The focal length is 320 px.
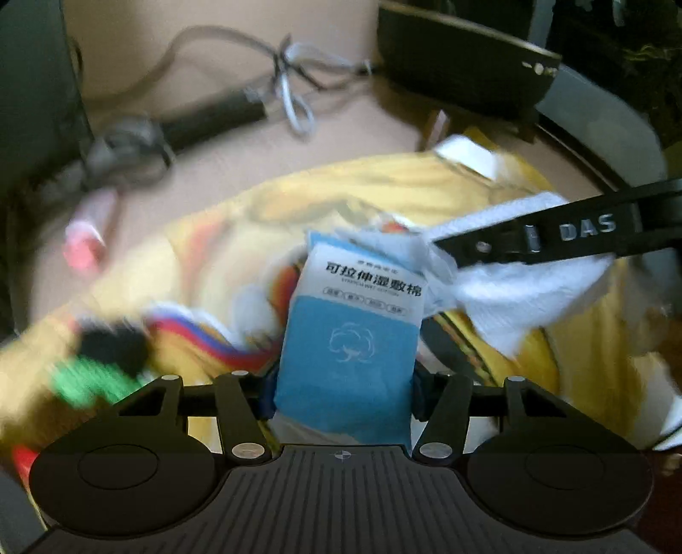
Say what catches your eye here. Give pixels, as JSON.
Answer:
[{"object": "blue-and-white cotton pad packet", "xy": [350, 336]}]

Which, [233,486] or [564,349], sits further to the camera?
[564,349]

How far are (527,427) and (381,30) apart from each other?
1.145 feet

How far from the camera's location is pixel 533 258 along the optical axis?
111 mm

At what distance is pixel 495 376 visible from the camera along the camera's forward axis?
173 mm

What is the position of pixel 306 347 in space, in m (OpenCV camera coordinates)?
(-0.015, 0.028, 0.132)

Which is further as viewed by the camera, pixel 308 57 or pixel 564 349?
pixel 308 57

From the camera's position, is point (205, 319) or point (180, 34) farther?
point (180, 34)

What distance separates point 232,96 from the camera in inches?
12.48

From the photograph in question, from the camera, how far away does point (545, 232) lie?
4.00 inches

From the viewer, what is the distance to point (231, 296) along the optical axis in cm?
19.6

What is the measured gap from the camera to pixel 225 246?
0.22 metres

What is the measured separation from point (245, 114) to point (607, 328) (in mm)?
411

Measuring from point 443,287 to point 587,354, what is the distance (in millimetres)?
138

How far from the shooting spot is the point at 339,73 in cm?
34.9

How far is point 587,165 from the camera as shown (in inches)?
12.76

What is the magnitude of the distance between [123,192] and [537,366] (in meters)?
0.38

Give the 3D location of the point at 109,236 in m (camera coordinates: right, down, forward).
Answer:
(-0.194, -0.038, 0.213)
